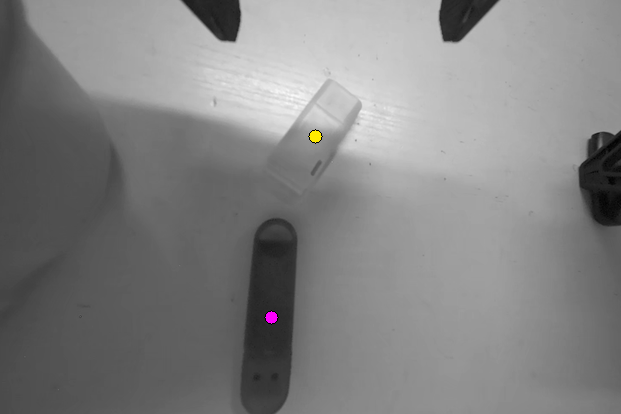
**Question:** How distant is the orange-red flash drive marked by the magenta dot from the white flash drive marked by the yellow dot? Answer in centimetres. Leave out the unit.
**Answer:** 7

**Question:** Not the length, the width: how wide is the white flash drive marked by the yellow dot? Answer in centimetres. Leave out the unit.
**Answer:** 2

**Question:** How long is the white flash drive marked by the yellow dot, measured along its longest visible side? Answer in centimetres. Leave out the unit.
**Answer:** 6

